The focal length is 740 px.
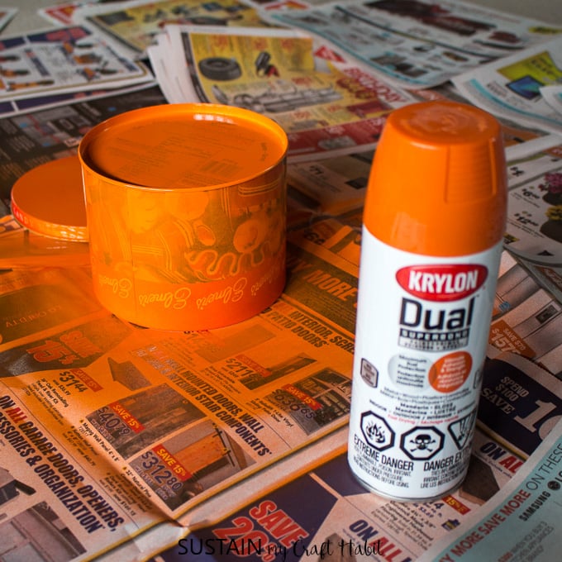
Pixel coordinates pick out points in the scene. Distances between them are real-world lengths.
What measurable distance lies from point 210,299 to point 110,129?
206 mm

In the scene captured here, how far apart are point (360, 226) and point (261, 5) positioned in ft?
2.41

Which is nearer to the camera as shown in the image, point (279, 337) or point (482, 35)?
point (279, 337)

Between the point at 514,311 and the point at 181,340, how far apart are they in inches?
12.1

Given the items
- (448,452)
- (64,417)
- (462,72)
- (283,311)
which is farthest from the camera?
(462,72)

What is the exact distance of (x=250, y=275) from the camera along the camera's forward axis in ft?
2.21

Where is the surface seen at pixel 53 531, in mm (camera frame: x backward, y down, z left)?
(-484, 164, 149)

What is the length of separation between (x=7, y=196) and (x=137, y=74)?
37cm

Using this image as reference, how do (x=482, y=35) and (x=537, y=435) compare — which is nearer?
(x=537, y=435)

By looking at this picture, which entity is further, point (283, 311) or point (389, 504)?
point (283, 311)

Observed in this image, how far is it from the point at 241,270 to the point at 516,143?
1.70 feet

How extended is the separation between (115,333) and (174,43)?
2.16 ft

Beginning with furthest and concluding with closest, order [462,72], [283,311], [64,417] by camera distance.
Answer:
1. [462,72]
2. [283,311]
3. [64,417]

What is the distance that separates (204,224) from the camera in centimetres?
63

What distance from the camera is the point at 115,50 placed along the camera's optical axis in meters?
1.25

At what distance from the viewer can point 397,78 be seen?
1.17m

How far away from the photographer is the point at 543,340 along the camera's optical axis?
65 cm

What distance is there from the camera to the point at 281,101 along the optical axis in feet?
3.63

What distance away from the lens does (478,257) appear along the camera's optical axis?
42 centimetres

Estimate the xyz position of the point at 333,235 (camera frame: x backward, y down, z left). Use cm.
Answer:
(-82, -5, -6)

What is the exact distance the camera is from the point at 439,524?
49 cm

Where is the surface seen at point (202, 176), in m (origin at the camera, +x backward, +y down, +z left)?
(-0.65, -0.09, 0.07)

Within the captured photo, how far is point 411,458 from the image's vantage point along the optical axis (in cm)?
48
